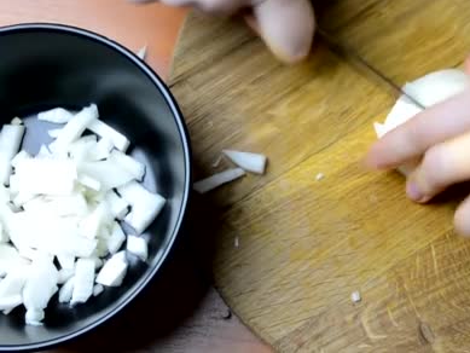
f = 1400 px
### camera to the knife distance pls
29.0 inches.

